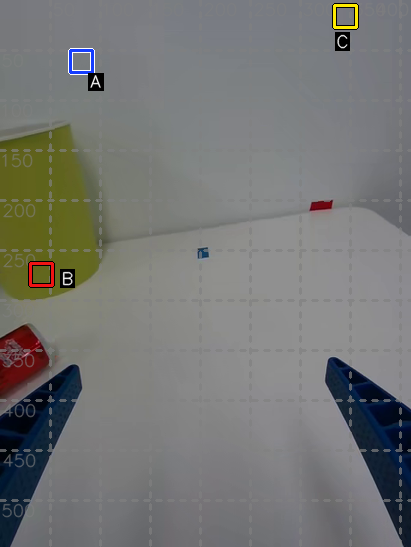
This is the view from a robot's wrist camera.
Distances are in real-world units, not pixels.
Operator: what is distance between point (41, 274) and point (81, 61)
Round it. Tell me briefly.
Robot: Just about 33 cm.
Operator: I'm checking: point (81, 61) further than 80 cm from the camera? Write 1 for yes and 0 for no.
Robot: 0
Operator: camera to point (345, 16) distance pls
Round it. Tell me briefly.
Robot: 50 cm or so.
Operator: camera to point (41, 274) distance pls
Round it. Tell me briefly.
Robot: I'd say 49 cm.
